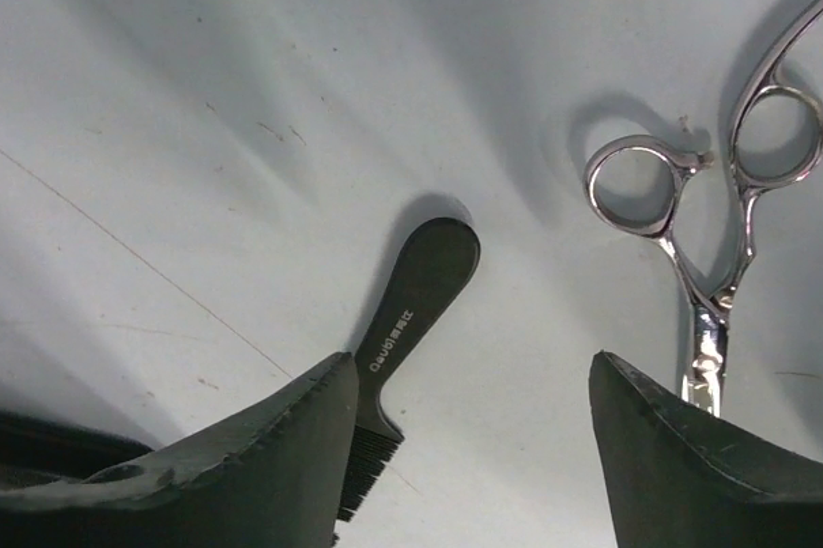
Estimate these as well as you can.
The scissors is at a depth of 17.9 centimetres.
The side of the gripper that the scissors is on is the right.
